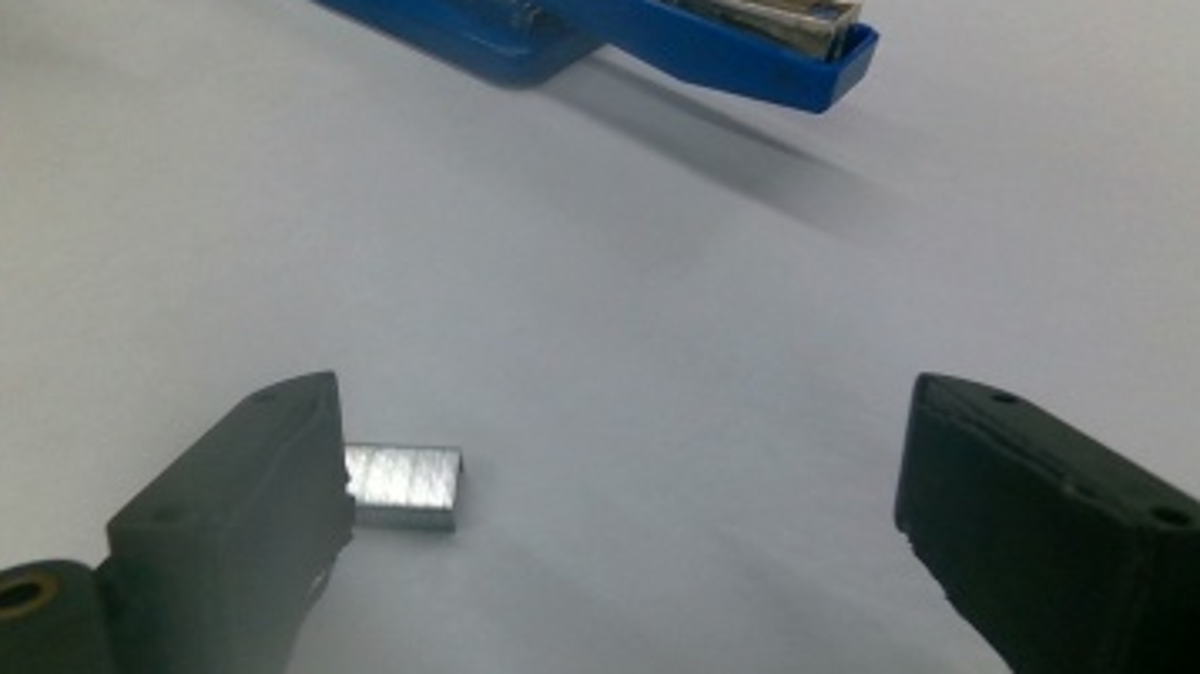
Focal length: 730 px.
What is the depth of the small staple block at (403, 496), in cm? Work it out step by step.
Actual size ≈ 1.4 cm
Edges: (402, 527), (405, 446)
Size in the image = √((405 - 402)² + (527 - 446)²) = 81 px
Distance from the camera = focal length · actual size / size in the image = 730 · 1.4 / 81 = 12.6 cm
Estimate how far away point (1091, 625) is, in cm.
6.5
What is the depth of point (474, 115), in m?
0.203
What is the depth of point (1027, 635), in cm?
7.2
